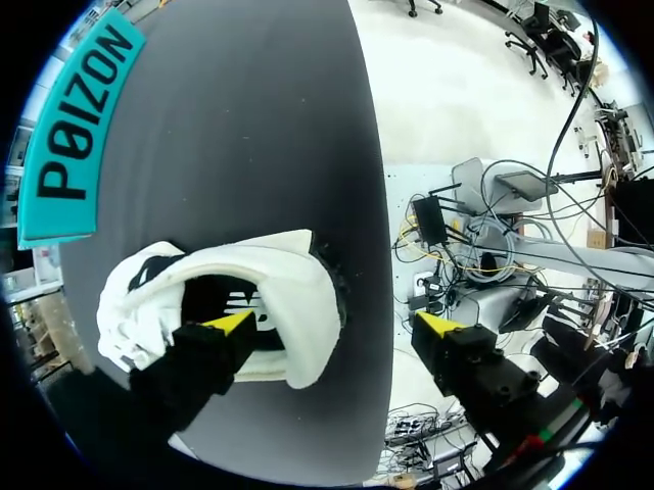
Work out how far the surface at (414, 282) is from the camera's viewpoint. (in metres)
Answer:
about 0.853 m
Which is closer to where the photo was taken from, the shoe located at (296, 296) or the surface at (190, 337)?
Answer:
the surface at (190, 337)
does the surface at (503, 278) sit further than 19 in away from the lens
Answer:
yes
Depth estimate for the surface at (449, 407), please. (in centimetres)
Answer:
about 105.1 cm
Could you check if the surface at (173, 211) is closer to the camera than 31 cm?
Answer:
yes
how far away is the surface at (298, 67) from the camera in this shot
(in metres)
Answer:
about 0.174 m
